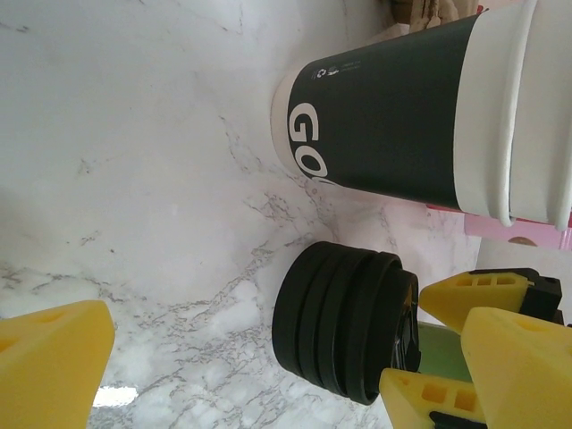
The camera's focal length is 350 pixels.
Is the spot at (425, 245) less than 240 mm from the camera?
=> No
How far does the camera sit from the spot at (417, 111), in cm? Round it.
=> 13 cm
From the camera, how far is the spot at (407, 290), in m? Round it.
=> 0.19 m
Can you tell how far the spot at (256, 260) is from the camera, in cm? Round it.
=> 19 cm
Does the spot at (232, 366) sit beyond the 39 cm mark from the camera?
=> No
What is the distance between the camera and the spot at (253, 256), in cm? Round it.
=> 18 cm
